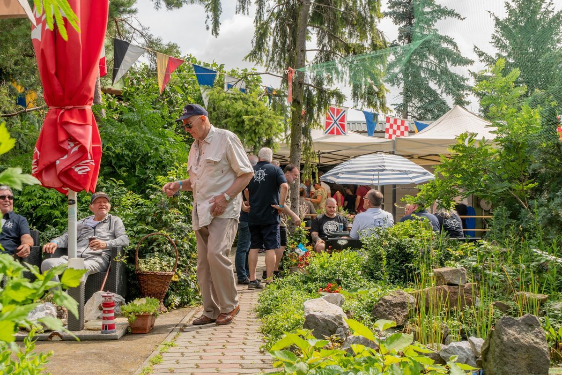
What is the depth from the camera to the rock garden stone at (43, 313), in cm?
434.0
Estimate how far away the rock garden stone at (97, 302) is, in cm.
479.7
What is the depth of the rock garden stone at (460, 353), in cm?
297.7
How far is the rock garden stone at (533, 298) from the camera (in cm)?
353.5
